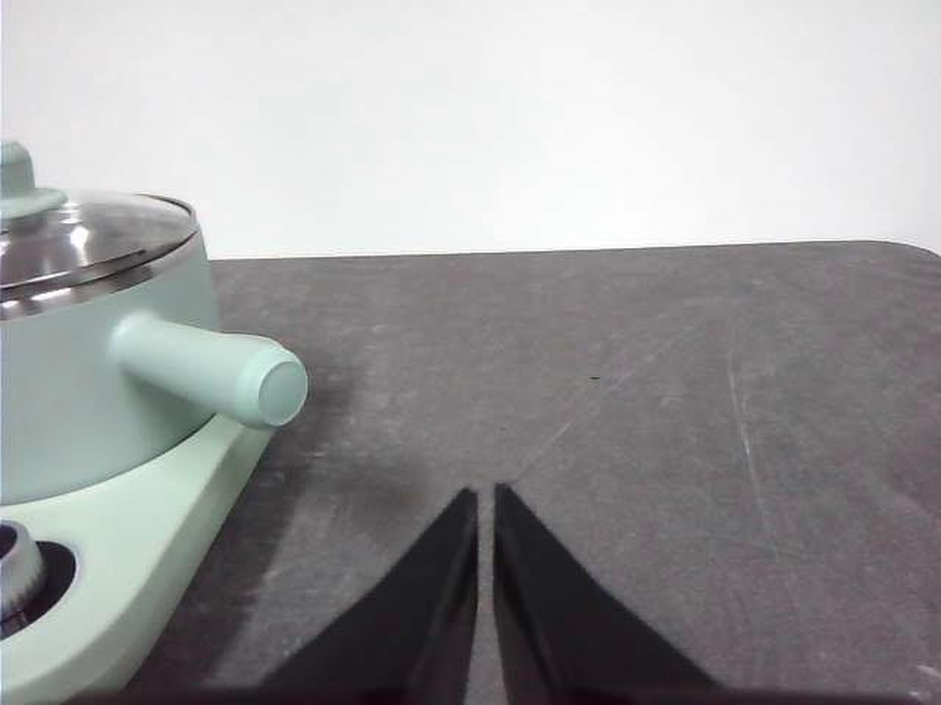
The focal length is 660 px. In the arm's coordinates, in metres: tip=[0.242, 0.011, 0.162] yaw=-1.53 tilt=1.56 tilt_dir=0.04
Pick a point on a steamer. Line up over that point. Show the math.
Steamer: at (81, 381)
Going straight down, the gripper lands: below the image
Error right in the image: about -0.165 m
Error up in the image: about 0.144 m
Image right, in the arm's axes = (cos(yaw), sin(yaw)) = (cos(-1.53), sin(-1.53)) = (0.041, -0.999)
Image up, in the arm's axes = (-sin(yaw), cos(yaw)) = (0.999, 0.041)
Move = error right * image right + error up * image up = -0.165 * (0.041, -0.999) + 0.144 * (0.999, 0.041) = (0.137, 0.171) m
Goal = tip + move = (0.242, 0.011) + (0.137, 0.171) = (0.379, 0.182) m
Length of the move = sqrt(0.137^2 + 0.171^2) = 0.219 m
Already lined up (within 0.02 m)? 0.219 >= 0.02, so no
